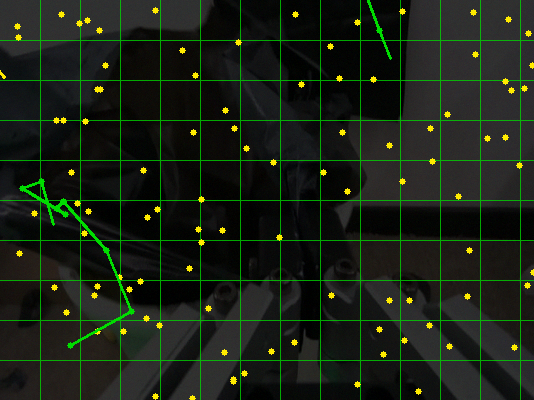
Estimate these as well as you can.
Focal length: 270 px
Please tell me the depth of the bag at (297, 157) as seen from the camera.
Approximately 0.115 m

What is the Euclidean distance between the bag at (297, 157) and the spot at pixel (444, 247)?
Approximately 0.525 m

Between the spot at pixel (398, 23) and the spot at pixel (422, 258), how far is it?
Approximately 0.317 m

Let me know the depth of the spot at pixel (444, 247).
Approximately 0.514 m

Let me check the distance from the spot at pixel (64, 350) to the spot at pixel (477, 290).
Approximately 0.724 m

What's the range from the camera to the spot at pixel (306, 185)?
Approximately 0.117 m

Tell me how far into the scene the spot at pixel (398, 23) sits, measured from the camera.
Approximately 0.369 m

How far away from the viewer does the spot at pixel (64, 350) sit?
Approximately 0.495 m

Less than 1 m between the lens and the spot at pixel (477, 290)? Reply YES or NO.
YES

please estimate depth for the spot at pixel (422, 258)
Approximately 0.505 m

